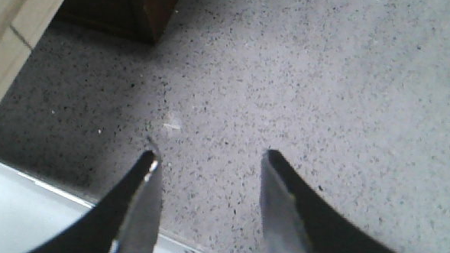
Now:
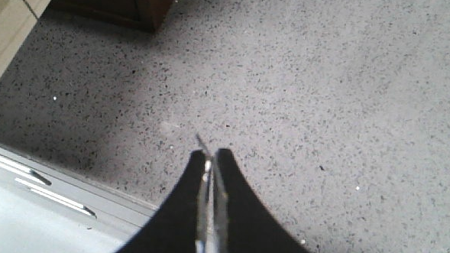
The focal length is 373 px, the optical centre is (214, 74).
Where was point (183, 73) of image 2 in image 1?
[183, 88]
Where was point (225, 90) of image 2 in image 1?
[224, 106]
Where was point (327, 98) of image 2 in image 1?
[327, 115]
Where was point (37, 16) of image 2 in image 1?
[32, 46]
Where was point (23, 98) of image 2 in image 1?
[22, 112]
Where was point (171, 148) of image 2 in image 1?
[169, 165]
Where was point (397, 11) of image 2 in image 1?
[402, 24]
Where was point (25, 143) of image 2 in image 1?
[24, 158]
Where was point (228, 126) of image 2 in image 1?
[226, 143]
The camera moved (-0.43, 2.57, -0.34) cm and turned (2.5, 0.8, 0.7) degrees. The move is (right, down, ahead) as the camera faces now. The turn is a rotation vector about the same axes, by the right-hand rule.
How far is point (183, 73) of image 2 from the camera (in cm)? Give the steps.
Same point in image 1: (183, 88)
Lens distortion: small
With the camera's turn undone = (183, 88) rotated by (-2.5, -0.8, -0.7) degrees = (178, 105)
Parallax in y = 105 - 73 = 32 px
Pixels from centre = 105 - 74 = 31 px
Depth = (focal length * move down - pixels from centre * move ahead) / parallax = (373 * 2.57 - 31 * (-0.34)) / 32 = (958.61 - (-10.54)) / 32 = 969.15 / 32 = 30.3 cm
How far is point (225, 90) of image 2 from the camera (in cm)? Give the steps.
Same point in image 1: (224, 106)
Lens distortion: small
With the camera's turn undone = (224, 106) rotated by (-2.5, -0.8, -0.7) degrees = (219, 122)
Parallax in y = 122 - 90 = 32 px
Pixels from centre = 122 - 74 = 48 px
Depth = (focal length * move down - pixels from centre * move ahead) / parallax = (373 * 2.57 - 48 * (-0.34)) / 32 = (958.61 - (-16.32)) / 32 = 974.93 / 32 = 30.5 cm
